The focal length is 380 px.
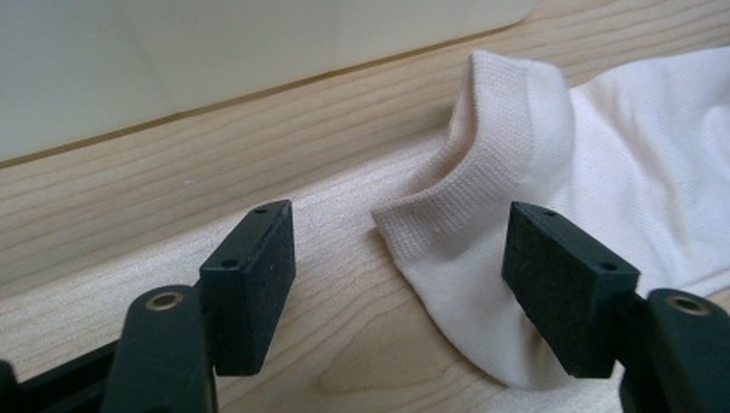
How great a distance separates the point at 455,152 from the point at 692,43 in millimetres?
170

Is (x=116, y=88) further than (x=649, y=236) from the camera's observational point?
No

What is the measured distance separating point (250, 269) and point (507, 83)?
0.292 ft

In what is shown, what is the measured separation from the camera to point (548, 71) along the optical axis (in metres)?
0.114

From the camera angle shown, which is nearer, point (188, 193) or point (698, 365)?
point (698, 365)

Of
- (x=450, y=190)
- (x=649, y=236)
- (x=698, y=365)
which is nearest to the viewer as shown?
(x=698, y=365)

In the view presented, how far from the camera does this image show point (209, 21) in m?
0.102

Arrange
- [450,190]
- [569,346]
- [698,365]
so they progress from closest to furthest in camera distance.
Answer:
1. [698,365]
2. [569,346]
3. [450,190]

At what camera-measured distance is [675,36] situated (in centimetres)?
18.6

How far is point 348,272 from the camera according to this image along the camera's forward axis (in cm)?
11.5

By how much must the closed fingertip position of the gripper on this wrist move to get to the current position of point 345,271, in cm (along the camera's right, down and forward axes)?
(-1.6, 1.2, 0.2)

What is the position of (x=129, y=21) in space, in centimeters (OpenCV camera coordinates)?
(-5.9, -4.6, 9.2)

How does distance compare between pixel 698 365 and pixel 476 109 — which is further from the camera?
pixel 476 109

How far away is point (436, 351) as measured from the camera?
10.8cm

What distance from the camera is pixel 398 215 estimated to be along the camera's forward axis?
0.111m

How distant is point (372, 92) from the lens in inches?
5.83

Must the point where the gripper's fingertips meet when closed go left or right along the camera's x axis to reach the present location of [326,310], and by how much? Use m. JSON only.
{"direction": "left", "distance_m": 0.021}

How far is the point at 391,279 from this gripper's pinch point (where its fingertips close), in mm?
15

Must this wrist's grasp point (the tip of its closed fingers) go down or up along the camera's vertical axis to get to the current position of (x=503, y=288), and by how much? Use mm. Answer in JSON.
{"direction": "down", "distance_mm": 18}

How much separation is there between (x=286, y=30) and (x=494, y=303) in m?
0.106

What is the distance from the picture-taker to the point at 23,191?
0.376 ft

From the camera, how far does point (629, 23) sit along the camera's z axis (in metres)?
0.187

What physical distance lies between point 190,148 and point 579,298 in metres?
0.122

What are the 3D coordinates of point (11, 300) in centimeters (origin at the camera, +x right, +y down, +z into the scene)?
(-9.7, 2.6, 10.2)

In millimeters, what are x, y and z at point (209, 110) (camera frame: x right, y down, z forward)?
(-56, -35, 135)

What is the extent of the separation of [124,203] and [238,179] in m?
0.035

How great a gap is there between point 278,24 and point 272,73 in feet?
0.067
